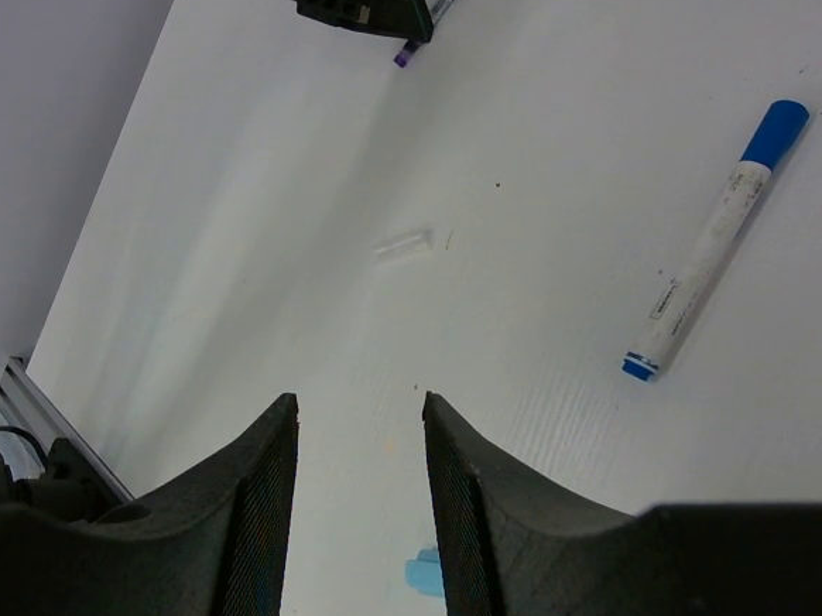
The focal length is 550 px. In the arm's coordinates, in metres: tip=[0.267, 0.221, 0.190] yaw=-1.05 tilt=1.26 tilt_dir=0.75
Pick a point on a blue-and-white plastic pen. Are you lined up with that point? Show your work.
Blue-and-white plastic pen: at (780, 130)
Going straight down, the gripper lands at: (564, 456)
Error right in the picture ≈ 0.121 m
Error up in the picture ≈ 0.138 m
Picture right, in the arm's axes = (cos(yaw), sin(yaw)) = (cos(-1.05), sin(-1.05)) = (0.498, -0.867)
Picture up, in the arm's axes = (-sin(yaw), cos(yaw)) = (0.867, 0.498)
Move = error right × picture right + error up × picture up = 0.121 × (0.498, -0.867) + 0.138 × (0.867, 0.498) = (0.180, -0.036) m
Target = tip + move = (0.267, 0.221) + (0.180, -0.036) = (0.447, 0.185) m
Distance to move = √(0.180² + (-0.036)²) = 0.184 m
Lined up (within 0.02 m)? 0.184 ≥ 0.02, so no
